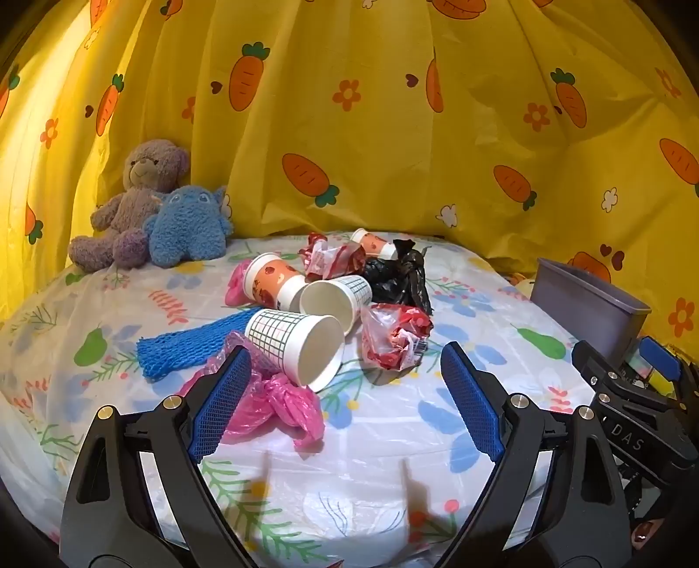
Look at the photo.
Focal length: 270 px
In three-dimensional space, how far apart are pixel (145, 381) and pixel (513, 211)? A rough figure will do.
About 34 inches, straight-line.
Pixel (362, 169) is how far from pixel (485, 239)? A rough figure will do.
roughly 15 inches
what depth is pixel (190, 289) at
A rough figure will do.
15 inches, roughly.
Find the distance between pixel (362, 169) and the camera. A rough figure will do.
Pixel (362, 169) sits about 23 inches away.
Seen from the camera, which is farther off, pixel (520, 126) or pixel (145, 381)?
The more distant is pixel (520, 126).
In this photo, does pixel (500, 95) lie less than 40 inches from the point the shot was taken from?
Yes
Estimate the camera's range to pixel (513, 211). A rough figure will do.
It's 25 inches away.
